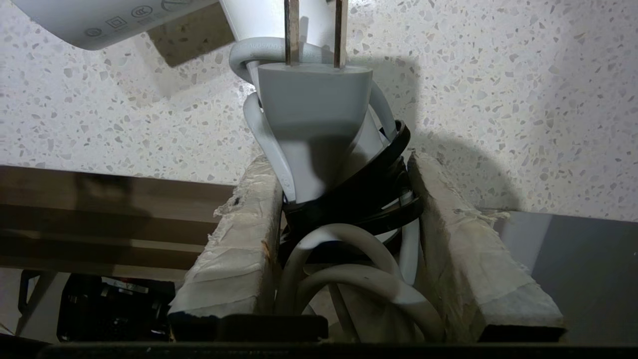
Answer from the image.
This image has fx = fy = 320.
Please report the distance between the lens and pixel column 365, row 50.
Answer:
Approx. 175 mm.
From pixel column 517, row 86, how far is pixel column 174, row 249?
Answer:
Approx. 734 mm.
Pixel column 618, row 76 and pixel column 174, row 249: which one is nearer to the camera?
Answer:
Pixel column 618, row 76.
Is the camera closer to pixel column 517, row 86 than to pixel column 120, row 288? Write 1 for yes and 0 for no.
Answer:
1
How far off is pixel column 34, row 47 from whoever took this picture?
Answer:
Approx. 171 mm.
Distance between pixel column 34, row 47 and pixel column 365, row 50 please
Answer:
Approx. 178 mm.
Camera distance of pixel column 554, row 200?
Answer:
Approx. 210 mm.
Please estimate how far pixel column 618, row 76 lies from pixel column 554, row 200.
Answer:
Approx. 82 mm.
